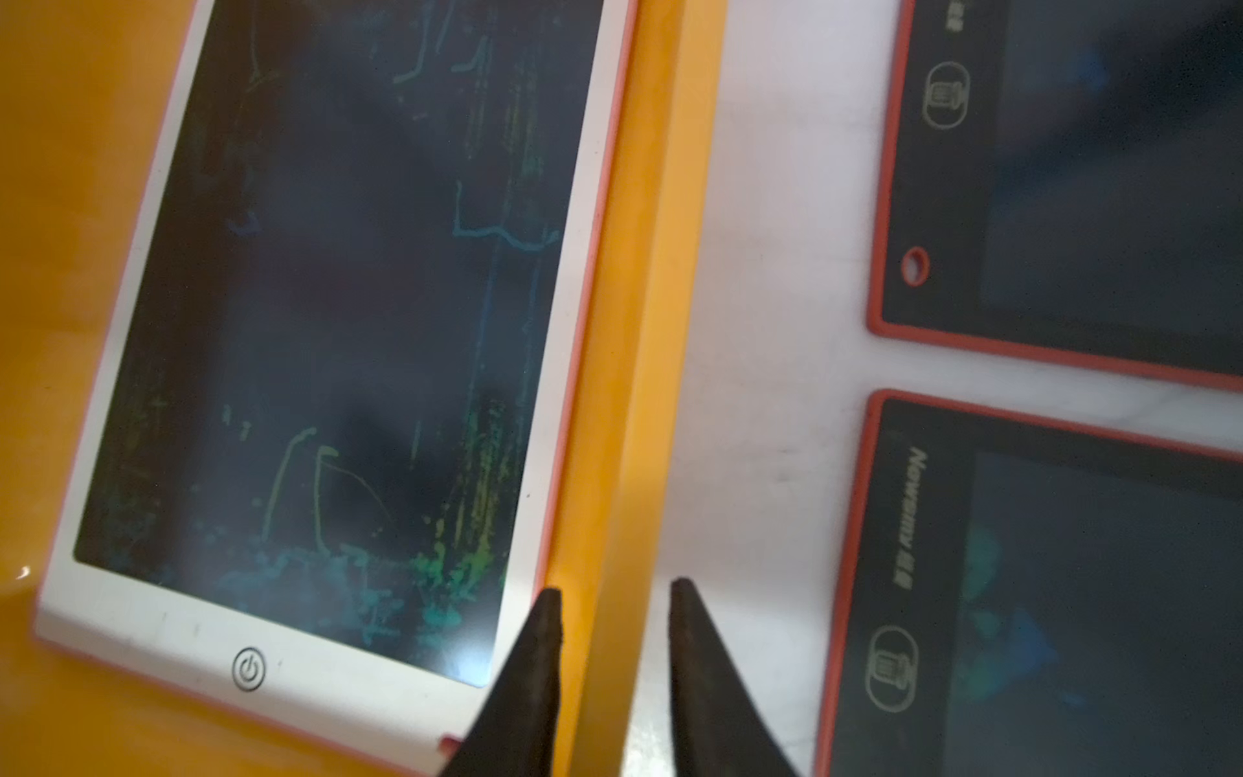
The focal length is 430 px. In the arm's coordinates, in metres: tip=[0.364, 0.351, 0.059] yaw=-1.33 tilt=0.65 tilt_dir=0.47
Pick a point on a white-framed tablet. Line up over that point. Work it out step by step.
White-framed tablet: at (300, 548)
Going straight down, the gripper lands at: (610, 621)
Error right in the image ≈ -0.107 m
Error up in the image ≈ 0.004 m
Image right, in the arm's axes = (cos(yaw), sin(yaw)) = (cos(-1.33), sin(-1.33)) = (0.238, -0.971)
Image up, in the arm's axes = (-sin(yaw), cos(yaw)) = (0.971, 0.238)
Move = error right · image right + error up · image up = -0.107 · (0.238, -0.971) + 0.004 · (0.971, 0.238) = (-0.022, 0.105) m
Goal = tip + move = (0.364, 0.351) + (-0.022, 0.105) = (0.342, 0.456) m
Distance to move = √((-0.022)² + 0.105²) = 0.107 m
Lined up already (within 0.02 m)? 0.107 ≥ 0.02, so no
